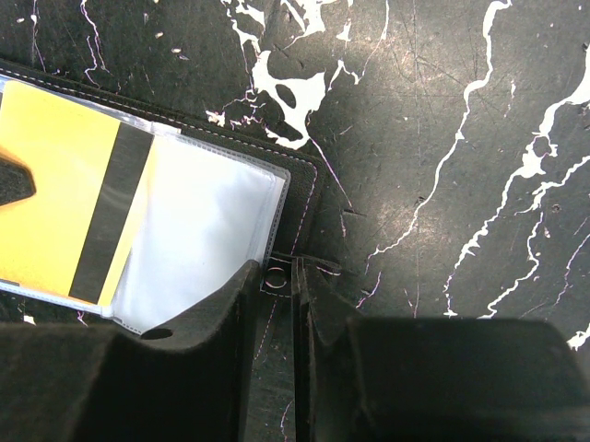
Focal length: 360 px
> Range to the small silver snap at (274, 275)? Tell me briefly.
Maybe 15.6 cm.
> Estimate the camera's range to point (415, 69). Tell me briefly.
Close to 12.5 cm.
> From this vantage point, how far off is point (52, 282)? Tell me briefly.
Its depth is about 15.7 cm.
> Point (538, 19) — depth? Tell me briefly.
Estimated at 11.6 cm.
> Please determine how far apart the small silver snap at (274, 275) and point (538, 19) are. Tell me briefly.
Approximately 13.1 cm.
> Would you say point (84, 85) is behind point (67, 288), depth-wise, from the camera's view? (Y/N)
N
